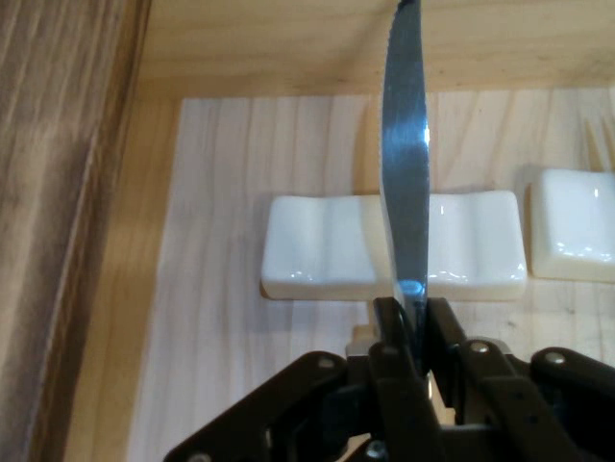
1. Relative to the camera, is the spot at pixel <142, 78> nearer than the knife @ <405, 155>?
[A] No [B] Yes
A
2. The spot at pixel <14, 91> — depth?
[A] 352 millimetres [B] 176 millimetres
B
3. Estimate how far the spot at pixel <212, 327> lies from the knife @ <405, 155> in the physical scene.
[A] 204 millimetres [B] 525 millimetres [C] 127 millimetres [D] 328 millimetres
C
4. What distance separates the spot at pixel <140, 347> from the camera?
[A] 541 millimetres [B] 1140 millimetres [C] 122 millimetres [D] 257 millimetres
D
5. Next, the distance between the spot at pixel <171, 316> and the spot at pixel <142, 78>.
[A] 64 millimetres [B] 35 millimetres [C] 118 millimetres [D] 216 millimetres
C
6. How far away from the viewer does the spot at pixel <232, 108> sit?
[A] 297 millimetres [B] 200 millimetres
A
7. Find the distance between the spot at pixel <14, 91> and the spot at pixel <140, 347>.
[A] 125 millimetres [B] 175 millimetres
A
8. Give me the depth of the spot at pixel <77, 438>.
[A] 244 millimetres [B] 399 millimetres [C] 653 millimetres
A
